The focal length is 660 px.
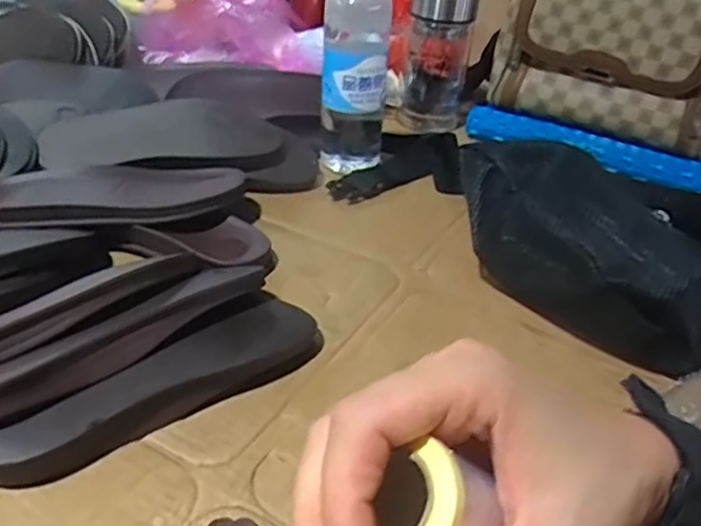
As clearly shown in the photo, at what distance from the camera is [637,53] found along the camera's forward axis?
27.57 inches

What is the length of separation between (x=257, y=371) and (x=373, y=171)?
12.55 inches

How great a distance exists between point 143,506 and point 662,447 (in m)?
0.244

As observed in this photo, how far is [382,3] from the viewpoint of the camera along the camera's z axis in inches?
23.21

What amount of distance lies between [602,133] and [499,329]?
38.3 cm

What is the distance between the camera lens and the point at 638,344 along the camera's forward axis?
0.456m

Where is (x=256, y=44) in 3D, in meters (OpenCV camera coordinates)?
(-0.108, -0.252, 0.763)

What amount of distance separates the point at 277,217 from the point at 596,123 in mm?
404

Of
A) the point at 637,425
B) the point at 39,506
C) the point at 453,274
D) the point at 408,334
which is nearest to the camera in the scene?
the point at 637,425

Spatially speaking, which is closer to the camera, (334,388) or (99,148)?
(334,388)

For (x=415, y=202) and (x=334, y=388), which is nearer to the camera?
(x=334, y=388)

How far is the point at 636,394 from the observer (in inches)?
10.07

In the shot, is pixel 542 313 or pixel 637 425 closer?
pixel 637 425

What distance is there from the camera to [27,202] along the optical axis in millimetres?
519

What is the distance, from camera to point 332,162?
676 mm

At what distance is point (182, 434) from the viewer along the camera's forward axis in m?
0.375

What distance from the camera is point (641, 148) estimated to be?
2.418ft

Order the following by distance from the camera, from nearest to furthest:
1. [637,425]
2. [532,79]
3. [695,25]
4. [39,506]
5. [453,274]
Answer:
[637,425] → [39,506] → [453,274] → [695,25] → [532,79]

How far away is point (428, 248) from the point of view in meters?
0.566

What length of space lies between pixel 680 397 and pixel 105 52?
682mm

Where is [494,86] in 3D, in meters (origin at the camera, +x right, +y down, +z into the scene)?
(0.176, -0.214, 0.801)

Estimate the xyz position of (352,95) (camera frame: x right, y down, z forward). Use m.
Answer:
(0.002, -0.157, 0.619)

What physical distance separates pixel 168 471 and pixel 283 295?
17.2 centimetres
